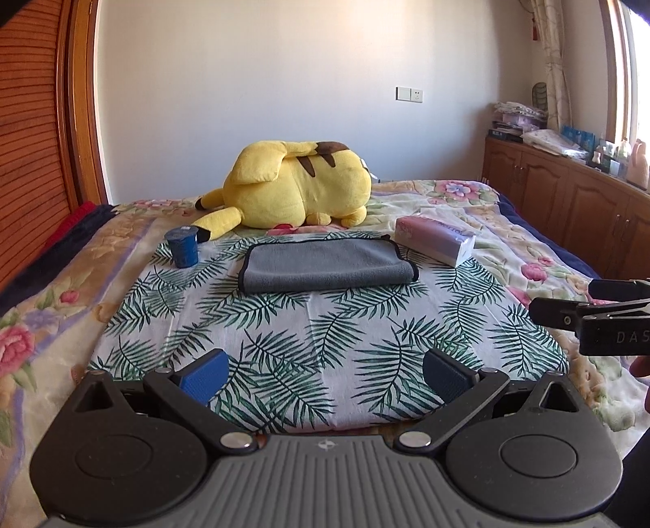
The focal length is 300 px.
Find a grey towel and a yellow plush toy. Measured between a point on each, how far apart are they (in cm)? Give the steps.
Grey towel: at (339, 262), depth ≈ 53.4 cm
Yellow plush toy: at (278, 182), depth ≈ 69.5 cm
Offset in the image plane ≈ 24.8 cm
Depth offset = 69.5 − 53.4 = 16.1 cm
Straight-line distance = √(offset in the image plane² + depth offset²) = √(24.8² + 16.1²) = 29.6 cm
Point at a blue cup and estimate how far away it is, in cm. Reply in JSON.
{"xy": [181, 239], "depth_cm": 50.3}
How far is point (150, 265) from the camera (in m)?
0.52
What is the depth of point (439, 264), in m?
0.57
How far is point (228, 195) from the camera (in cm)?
70.2
